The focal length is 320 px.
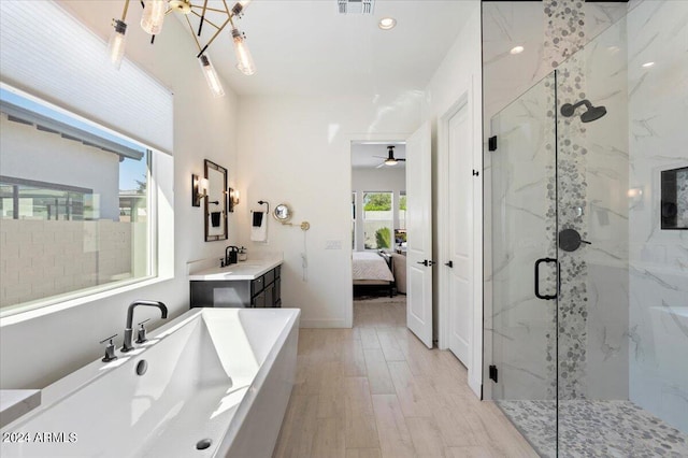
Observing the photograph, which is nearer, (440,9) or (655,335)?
(655,335)

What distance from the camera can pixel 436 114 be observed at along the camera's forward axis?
3459mm

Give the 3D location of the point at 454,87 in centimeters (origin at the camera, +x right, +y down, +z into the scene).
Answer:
(103, -132, 296)

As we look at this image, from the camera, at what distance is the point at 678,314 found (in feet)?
6.24

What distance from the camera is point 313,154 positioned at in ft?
13.4

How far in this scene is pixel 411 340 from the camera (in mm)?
3584

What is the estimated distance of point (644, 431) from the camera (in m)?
1.96

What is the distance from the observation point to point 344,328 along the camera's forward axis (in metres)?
4.01

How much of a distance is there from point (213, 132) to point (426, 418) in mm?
3164

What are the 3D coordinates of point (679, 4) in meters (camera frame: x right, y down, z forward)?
(2.04, -1.36, 1.93)

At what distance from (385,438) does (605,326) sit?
5.59ft

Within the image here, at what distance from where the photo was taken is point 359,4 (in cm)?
238

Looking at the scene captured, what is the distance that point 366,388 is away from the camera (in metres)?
2.52

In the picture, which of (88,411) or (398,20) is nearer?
(88,411)

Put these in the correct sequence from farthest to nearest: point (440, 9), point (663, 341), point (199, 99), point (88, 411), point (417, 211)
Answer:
point (417, 211) → point (199, 99) → point (440, 9) → point (663, 341) → point (88, 411)

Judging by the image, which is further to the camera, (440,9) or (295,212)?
(295,212)

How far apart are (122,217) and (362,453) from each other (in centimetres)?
209

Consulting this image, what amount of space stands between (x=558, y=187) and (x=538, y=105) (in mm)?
601

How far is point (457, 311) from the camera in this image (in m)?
3.10

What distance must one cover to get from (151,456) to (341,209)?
3000 millimetres

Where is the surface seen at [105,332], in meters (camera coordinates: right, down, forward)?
(-1.32, 0.58, 1.76)

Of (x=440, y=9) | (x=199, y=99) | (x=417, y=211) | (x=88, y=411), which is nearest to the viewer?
(x=88, y=411)

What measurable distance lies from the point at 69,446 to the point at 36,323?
53cm
